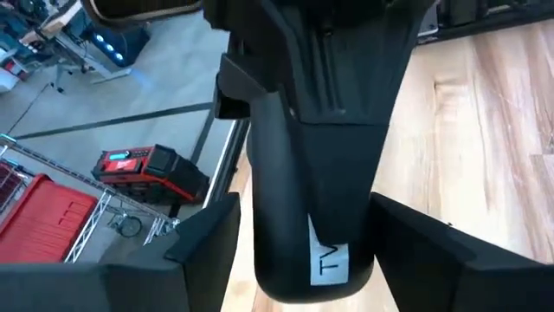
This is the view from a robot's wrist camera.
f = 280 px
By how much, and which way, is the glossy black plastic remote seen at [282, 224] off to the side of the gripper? left: 0.9 cm
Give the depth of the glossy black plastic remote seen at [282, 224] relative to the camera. about 8.8 cm
